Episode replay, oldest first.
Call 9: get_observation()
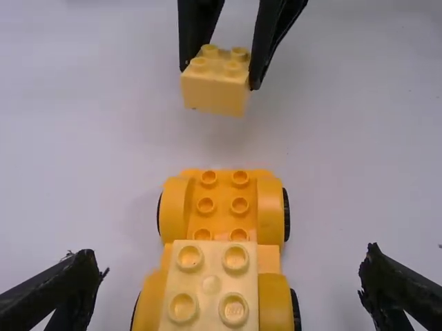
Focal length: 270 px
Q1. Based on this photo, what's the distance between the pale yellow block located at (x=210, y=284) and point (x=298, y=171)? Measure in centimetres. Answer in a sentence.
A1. I get 9.6 centimeters.

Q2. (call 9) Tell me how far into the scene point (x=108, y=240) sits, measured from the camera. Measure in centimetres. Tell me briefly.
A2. About 14.7 centimeters.

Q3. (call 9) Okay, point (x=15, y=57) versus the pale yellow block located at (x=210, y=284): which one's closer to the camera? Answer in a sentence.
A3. The pale yellow block located at (x=210, y=284) is nearer the lens.

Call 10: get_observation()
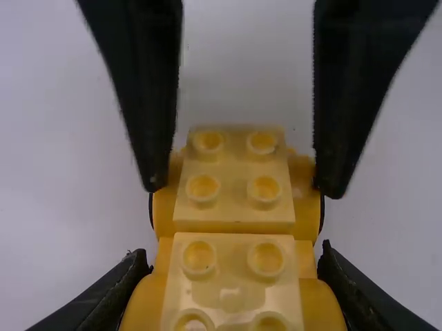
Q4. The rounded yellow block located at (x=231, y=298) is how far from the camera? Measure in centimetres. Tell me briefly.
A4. 5.9 centimeters, roughly.

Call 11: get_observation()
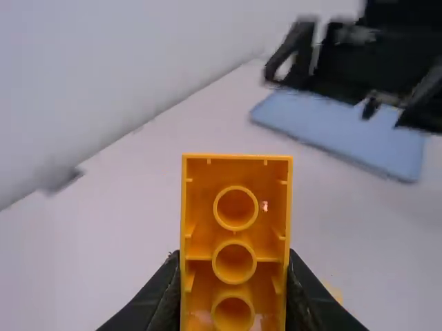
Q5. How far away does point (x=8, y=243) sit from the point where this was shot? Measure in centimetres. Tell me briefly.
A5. 36.1 centimeters.

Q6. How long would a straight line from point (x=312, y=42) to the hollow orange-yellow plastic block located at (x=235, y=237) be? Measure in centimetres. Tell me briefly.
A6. Straight line: 21.3 centimeters.

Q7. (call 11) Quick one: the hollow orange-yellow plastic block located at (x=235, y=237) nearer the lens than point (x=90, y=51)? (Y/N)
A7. Y

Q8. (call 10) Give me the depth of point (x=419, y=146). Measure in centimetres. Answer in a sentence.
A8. Its depth is about 13.7 centimeters.

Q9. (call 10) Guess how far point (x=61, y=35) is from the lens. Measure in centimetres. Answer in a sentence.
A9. It's 21.6 centimeters away.

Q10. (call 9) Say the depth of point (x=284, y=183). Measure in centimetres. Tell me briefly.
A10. 16.2 centimeters or so.

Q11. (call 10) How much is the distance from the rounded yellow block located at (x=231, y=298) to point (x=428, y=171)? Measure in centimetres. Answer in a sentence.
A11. They're about 12.1 centimeters apart.

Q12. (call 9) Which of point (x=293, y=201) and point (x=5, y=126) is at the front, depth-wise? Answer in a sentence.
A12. Point (x=293, y=201) is closest.

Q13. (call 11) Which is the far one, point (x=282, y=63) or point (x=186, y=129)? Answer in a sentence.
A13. The farther one is point (x=186, y=129).

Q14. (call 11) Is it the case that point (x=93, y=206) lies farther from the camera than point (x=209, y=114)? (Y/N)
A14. N

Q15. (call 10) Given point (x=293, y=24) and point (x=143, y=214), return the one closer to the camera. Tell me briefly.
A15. Point (x=143, y=214), I think.

